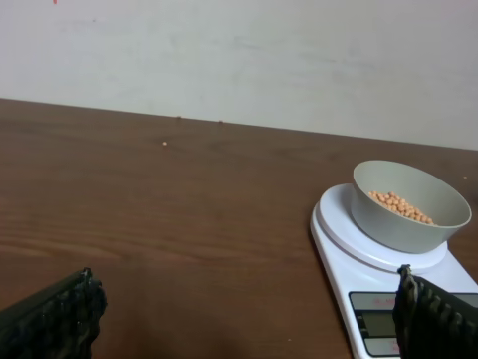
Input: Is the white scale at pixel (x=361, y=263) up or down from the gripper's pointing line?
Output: In the gripper's frame, the vertical direction toward the white scale at pixel (x=361, y=263) is down.
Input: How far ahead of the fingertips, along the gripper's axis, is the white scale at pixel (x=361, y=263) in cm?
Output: Along where the gripper points, the separation between its tips and the white scale is 17.5 centimetres.
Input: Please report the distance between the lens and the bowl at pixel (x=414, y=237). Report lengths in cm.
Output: The camera's distance to the bowl at pixel (x=414, y=237) comes out to 29.6 centimetres.
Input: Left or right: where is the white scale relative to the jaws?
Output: The lateral correction needed for the white scale is to the right.
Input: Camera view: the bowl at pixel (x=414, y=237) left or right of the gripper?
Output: Compared with the jaws, the bowl at pixel (x=414, y=237) is off to the right.
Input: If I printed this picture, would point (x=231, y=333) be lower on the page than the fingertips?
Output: Yes.
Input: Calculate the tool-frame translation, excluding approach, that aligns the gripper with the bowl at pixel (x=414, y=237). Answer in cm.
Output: Aligning the claw with the bowl at pixel (x=414, y=237) in the end effector's frame takes 14.9 centimetres right and 10.6 centimetres down.
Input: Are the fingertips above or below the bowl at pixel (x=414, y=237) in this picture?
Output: In the picture, the fingertips are below the bowl at pixel (x=414, y=237).
